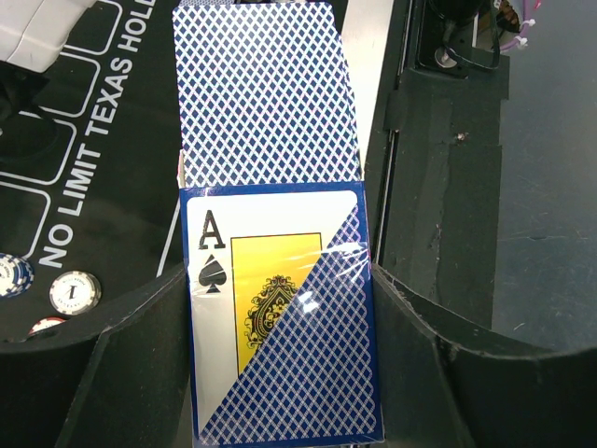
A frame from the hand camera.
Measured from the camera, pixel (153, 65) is 0.412m away.
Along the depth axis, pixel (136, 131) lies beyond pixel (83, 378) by 0.329m.
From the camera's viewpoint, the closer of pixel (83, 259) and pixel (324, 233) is pixel (324, 233).
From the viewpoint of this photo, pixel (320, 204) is 0.130m away.
